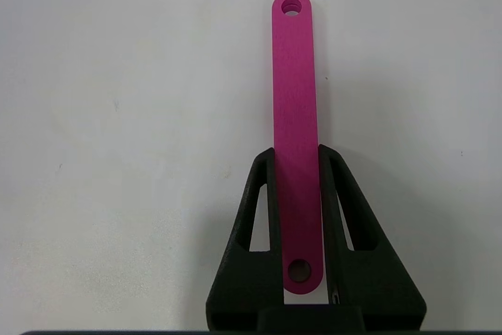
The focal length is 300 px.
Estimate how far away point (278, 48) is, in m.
0.127
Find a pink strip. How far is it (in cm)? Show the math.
Location: (294, 80)
Opposite edges: (274, 147), (317, 145)
Size in the image = √((317 − 274)² + (147 − 145)²) = 43 px
Real size ≈ 1.7 cm
Depth = focal length × real size ÷ size in the image = 300 × 1.7 ÷ 43 = 11.9 cm
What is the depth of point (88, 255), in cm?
12.5
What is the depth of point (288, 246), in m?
0.118
